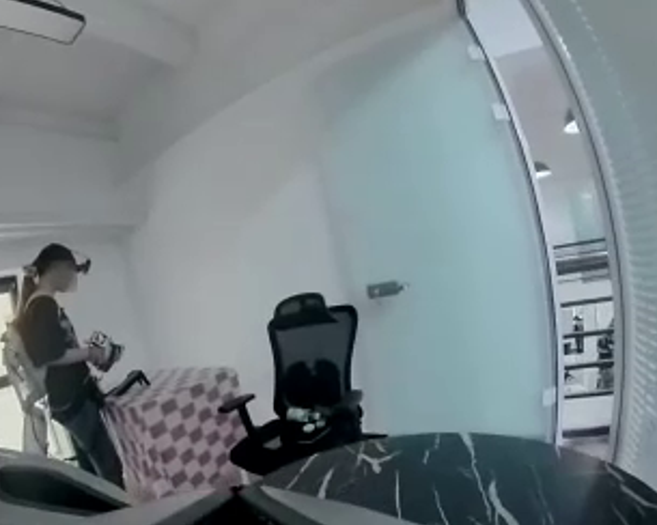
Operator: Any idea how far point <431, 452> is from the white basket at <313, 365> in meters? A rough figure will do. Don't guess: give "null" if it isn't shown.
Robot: null
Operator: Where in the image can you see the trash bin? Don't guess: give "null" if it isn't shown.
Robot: null
